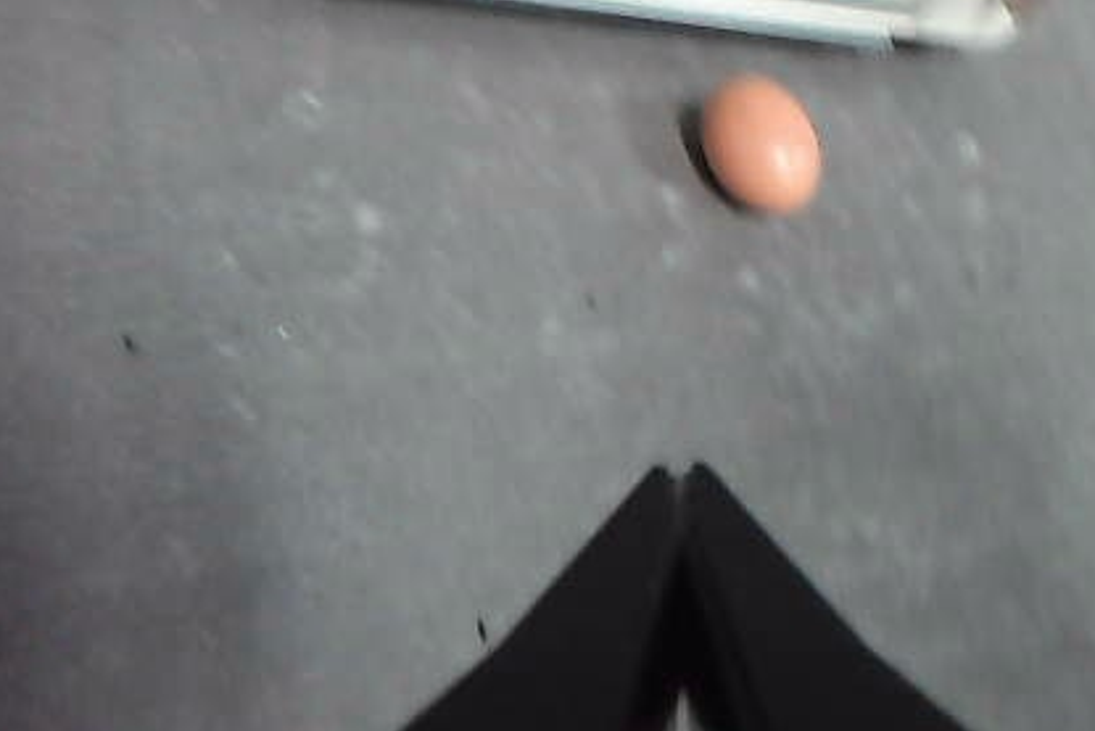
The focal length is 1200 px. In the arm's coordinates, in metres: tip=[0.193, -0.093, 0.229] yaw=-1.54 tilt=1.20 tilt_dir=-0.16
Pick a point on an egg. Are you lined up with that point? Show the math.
Egg: pixel (758, 130)
Going straight down, the gripper lands: below the picture
Error right in the picture ≈ 0.112 m
Error up in the picture ≈ 0.287 m
Picture right, in the arm's axes = (cos(yaw), sin(yaw)) = (cos(-1.54), sin(-1.54)) = (0.031, -1.000)
Picture up, in the arm's axes = (-sin(yaw), cos(yaw)) = (1.000, 0.031)
Move = error right × picture right + error up × picture up = 0.112 × (0.031, -1.000) + 0.287 × (1.000, 0.031) = (0.290, -0.103) m
Goal = tip + move = (0.193, -0.093) + (0.290, -0.103) = (0.483, -0.196) m
Distance to move = √(0.290² + (-0.103)²) = 0.308 m
Lined up (within 0.02 m)? 0.308 ≥ 0.02, so no
